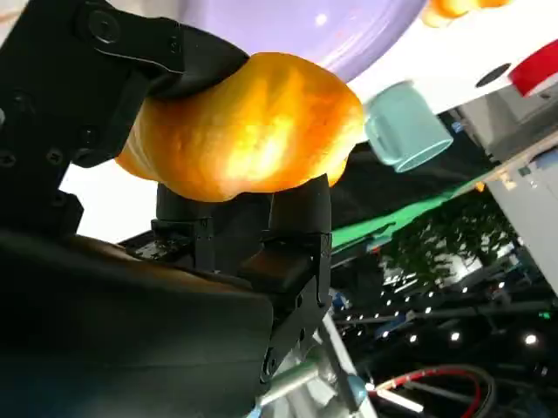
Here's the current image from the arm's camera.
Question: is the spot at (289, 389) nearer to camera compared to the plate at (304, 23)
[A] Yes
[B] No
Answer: [B]

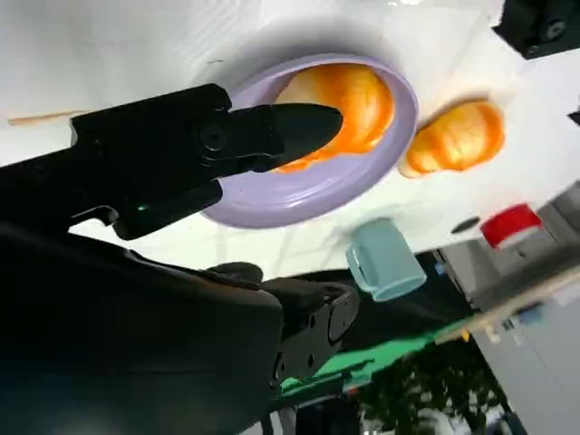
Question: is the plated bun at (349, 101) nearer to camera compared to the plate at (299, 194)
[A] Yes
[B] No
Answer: [A]

